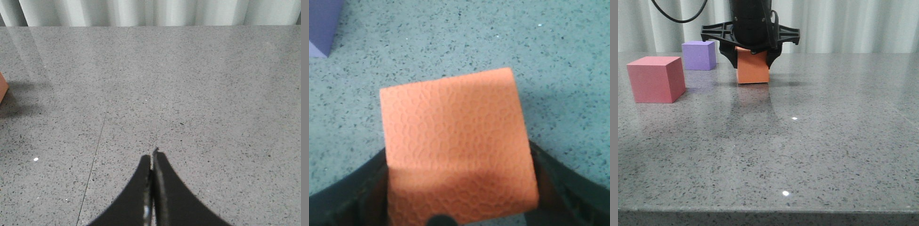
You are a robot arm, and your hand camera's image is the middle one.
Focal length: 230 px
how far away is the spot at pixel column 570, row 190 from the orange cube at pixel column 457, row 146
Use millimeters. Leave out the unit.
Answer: 41
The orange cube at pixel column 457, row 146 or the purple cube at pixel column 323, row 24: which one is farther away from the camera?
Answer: purple cube
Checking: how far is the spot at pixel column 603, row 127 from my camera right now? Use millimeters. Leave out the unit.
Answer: 156
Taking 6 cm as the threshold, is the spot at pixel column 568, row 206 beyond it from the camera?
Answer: yes
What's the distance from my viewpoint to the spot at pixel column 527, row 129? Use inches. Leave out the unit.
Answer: 6.2
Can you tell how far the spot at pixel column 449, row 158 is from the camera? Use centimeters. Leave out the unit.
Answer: 9.0
